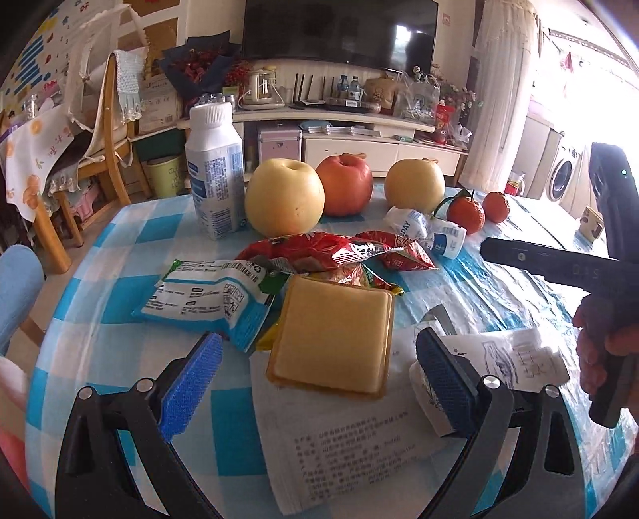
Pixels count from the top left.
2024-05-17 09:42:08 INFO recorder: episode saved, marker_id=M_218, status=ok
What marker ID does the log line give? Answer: The marker ID is M_218.
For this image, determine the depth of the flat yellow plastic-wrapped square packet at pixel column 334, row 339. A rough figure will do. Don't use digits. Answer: Twelve centimetres.
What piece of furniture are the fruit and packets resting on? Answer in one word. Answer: Table
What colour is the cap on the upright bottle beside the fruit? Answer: The bottle's cap is white.
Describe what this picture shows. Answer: A robot gripper or hand-held gripper reaches over a covered table with fruit, tomatoes, a white bottle, snack packets and printed papers, while a hand holds another black tool at the right and a television hangs in the background.
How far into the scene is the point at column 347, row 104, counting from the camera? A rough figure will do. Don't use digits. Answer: One hundred thirteen centimetres.
